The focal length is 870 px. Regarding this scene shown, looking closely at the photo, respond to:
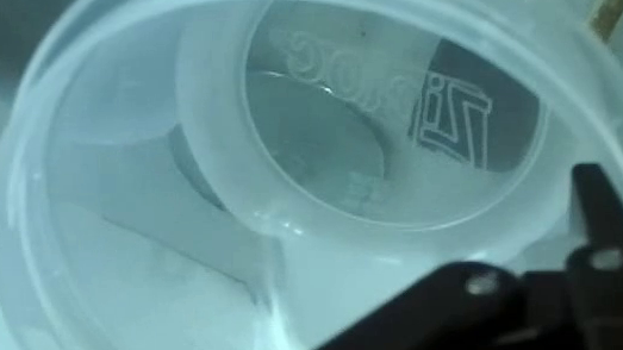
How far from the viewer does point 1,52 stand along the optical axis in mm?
638

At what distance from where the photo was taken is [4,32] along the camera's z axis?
636 millimetres

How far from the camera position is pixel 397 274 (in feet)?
0.803

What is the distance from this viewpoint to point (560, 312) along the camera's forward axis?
119mm

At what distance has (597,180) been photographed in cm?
15.2

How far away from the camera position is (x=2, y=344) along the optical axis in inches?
28.89

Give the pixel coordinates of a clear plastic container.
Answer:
[292,211]

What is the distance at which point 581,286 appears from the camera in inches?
4.60
